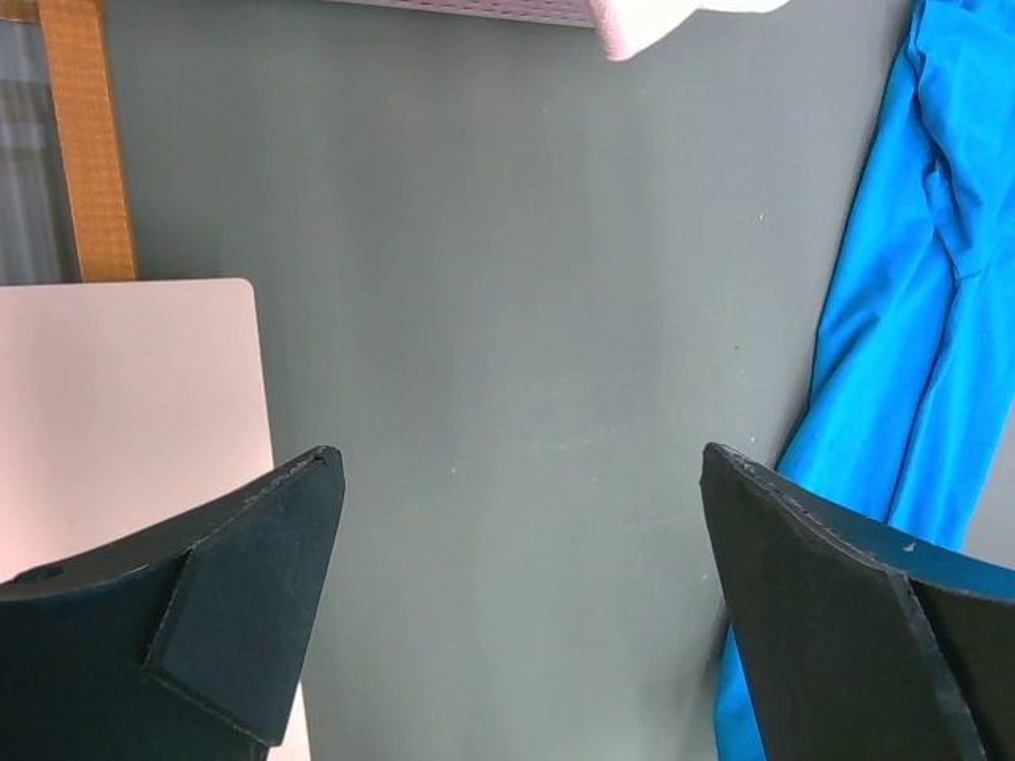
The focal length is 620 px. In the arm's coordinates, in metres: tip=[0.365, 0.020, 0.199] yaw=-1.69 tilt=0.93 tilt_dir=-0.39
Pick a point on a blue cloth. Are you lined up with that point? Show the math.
Blue cloth: pixel (896, 436)
Where the gripper would land if it went straight down: (403, 423)
Gap right in the image ≈ 0.343 m
Gap up in the image ≈ -0.015 m
Image right, in the arm's axes = (cos(yaw), sin(yaw)) = (cos(-1.69), sin(-1.69)) = (-0.119, -0.993)
Image up, in the arm's axes = (-sin(yaw), cos(yaw)) = (0.993, -0.119)
Move = gap right * image right + gap up * image up = 0.343 * (-0.119, -0.993) + (-0.015) * (0.993, -0.119) = (-0.056, -0.339) m
Goal = tip + move = (0.365, 0.020) + (-0.056, -0.339) = (0.309, -0.319) m
Length of the move = sqrt((-0.056)^2 + (-0.339)^2) = 0.344 m
Lined up (within 0.02 m)? 0.344 >= 0.02, so no
